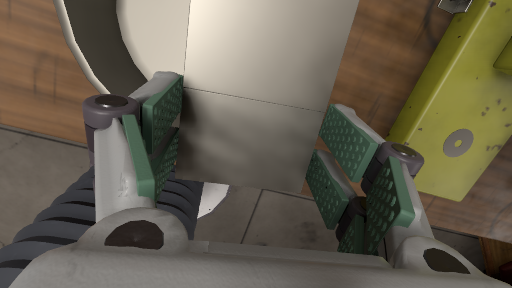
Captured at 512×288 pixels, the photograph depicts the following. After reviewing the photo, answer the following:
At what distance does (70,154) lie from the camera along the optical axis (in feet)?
3.972

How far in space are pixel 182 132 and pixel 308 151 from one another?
0.245 ft

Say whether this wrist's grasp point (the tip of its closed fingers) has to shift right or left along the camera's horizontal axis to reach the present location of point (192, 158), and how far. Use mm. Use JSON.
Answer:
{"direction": "left", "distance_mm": 35}

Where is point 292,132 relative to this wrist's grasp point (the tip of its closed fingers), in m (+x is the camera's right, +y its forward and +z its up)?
(0.024, 0.011, 0.005)

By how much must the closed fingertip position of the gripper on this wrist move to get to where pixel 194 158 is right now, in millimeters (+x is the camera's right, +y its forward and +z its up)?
(-34, 11, -10)

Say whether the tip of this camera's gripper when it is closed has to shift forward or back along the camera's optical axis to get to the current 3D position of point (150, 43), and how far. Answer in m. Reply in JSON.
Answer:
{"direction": "forward", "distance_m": 0.133}

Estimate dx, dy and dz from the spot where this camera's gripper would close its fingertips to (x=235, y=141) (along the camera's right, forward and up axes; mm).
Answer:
(-10, 10, 0)

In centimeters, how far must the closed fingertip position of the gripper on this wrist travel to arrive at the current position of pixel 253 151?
1.4

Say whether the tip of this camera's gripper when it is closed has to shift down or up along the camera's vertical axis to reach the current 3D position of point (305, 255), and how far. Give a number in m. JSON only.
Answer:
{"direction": "down", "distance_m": 0.023}

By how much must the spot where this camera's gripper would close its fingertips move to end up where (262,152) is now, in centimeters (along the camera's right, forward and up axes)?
(0.6, 1.4, -0.7)

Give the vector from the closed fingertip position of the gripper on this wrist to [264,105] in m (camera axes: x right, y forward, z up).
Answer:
(0.007, 0.004, 0.020)

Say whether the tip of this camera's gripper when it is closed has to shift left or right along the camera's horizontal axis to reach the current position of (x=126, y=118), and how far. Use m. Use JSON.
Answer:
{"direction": "left", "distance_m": 0.036}

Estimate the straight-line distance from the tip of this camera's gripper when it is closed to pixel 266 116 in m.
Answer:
0.017

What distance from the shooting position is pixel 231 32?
0.384 feet

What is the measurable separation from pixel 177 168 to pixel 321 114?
0.090 metres

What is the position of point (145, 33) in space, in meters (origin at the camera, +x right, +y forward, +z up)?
(-0.119, 0.258, 0.119)

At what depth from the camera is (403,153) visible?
0.292 ft

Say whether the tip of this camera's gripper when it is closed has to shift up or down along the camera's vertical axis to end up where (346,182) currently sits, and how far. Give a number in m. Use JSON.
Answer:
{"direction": "down", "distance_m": 0.021}

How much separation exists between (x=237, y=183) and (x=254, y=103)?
0.168ft

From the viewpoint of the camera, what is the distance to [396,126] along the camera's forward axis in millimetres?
321
